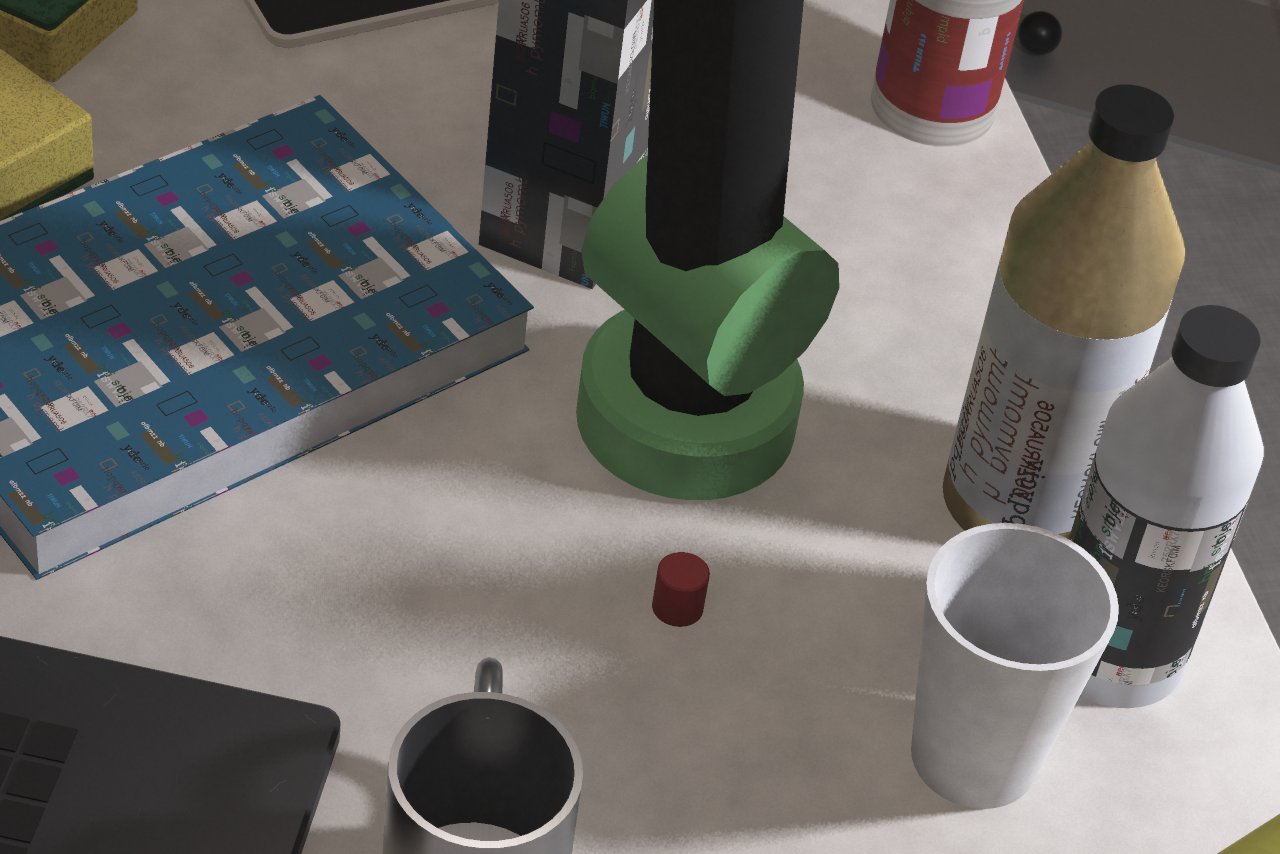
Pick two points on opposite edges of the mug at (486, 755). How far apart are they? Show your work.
True size ≈ 6.7 cm
Edge pixels: (389, 755), (579, 755)
Size in the image = 579 − 389 = 190 px
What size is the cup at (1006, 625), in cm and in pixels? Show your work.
True size ≈ 11.3 cm
Edge pixels: (924, 781), (1056, 533)
Size in the image = √((1056 − 924)² + (781 − 533)²) = 281 px
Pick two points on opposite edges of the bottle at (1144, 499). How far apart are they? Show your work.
True size ≈ 5.9 cm
Edge pixels: (1087, 480), (1236, 530)
Size in the image = √((1236 − 1087)² + (530 − 480)²) = 157 px
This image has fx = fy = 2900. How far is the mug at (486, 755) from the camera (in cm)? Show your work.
Depth = focal length × true size ÷ size in the image = 2900 × 6.7 ÷ 190 = 102.3 cm
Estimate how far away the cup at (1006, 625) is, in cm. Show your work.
Depth = focal length × true size ÷ size in the image = 2900 × 11.3 ÷ 281 = 116.6 cm
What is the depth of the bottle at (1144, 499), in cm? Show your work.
Depth = focal length × true size ÷ size in the image = 2900 × 5.9 ÷ 157 = 109.0 cm
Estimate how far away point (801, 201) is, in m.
1.373
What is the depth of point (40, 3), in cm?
135.8
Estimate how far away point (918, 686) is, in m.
1.116
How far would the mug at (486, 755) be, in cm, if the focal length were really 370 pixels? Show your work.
Depth = focal length × true size ÷ size in the image = 370 × 6.7 ÷ 190 = 13.0 cm
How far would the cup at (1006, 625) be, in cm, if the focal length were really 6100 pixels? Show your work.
Depth = focal length × true size ÷ size in the image = 6100 × 11.3 ÷ 281 = 245.3 cm
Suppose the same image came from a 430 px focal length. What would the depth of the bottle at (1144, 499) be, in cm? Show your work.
Depth = focal length × true size ÷ size in the image = 430 × 5.9 ÷ 157 = 16.2 cm
